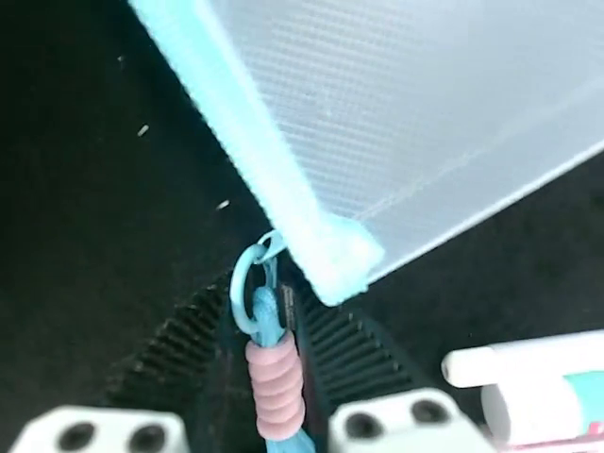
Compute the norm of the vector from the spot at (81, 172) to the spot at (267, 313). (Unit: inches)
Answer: approx. 2.5 in
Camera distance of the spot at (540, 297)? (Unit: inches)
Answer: approx. 5.6 in
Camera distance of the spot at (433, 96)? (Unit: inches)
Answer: approx. 4.7 in
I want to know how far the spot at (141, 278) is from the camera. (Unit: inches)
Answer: approx. 5.1 in
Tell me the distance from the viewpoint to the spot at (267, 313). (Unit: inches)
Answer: approx. 4.7 in
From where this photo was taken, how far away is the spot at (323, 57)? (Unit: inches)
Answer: approx. 4.5 in
